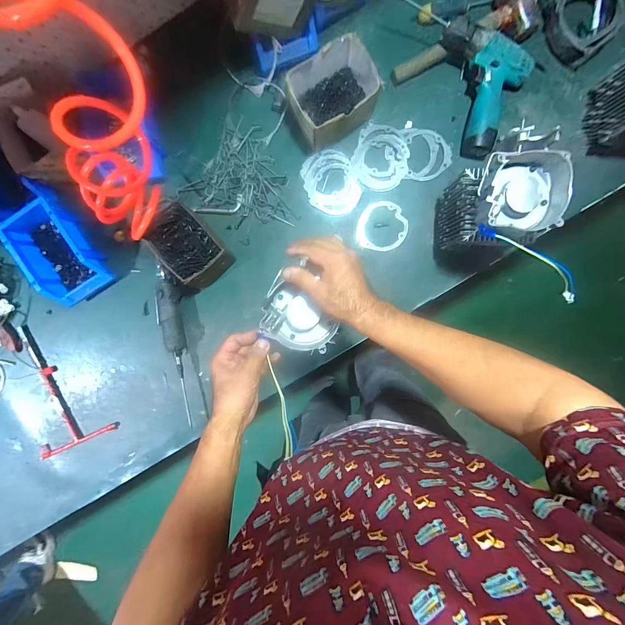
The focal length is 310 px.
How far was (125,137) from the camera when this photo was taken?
358mm

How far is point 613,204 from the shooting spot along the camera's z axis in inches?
50.16

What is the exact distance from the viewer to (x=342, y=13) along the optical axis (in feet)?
1.957

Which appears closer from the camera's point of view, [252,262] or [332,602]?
[332,602]

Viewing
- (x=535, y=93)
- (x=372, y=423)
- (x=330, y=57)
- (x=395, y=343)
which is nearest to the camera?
(x=395, y=343)

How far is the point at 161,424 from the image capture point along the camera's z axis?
685mm

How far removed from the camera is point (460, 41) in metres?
0.553

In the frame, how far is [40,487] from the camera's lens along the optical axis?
694mm

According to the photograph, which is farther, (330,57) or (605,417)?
(330,57)

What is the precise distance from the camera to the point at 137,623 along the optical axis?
0.950 feet

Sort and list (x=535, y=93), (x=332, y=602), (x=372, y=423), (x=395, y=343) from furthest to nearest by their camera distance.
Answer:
(x=535, y=93), (x=372, y=423), (x=395, y=343), (x=332, y=602)

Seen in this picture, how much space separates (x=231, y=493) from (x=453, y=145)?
2.371 feet

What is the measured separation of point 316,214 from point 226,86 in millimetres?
307

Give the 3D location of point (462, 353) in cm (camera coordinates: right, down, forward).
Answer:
(16.0, 4.3, 33.0)

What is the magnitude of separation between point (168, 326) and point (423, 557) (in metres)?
0.585

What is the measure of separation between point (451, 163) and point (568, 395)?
518 millimetres

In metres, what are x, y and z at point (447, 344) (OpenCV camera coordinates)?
(0.150, 0.035, 0.343)

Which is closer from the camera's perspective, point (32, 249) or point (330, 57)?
point (330, 57)

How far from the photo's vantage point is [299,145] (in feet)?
2.085

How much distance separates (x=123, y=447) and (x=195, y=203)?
1.818 ft

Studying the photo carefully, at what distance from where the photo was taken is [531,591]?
14.8 cm

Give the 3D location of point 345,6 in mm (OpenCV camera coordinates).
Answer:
(62, -580, 589)

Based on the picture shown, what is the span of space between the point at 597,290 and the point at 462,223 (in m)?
1.374
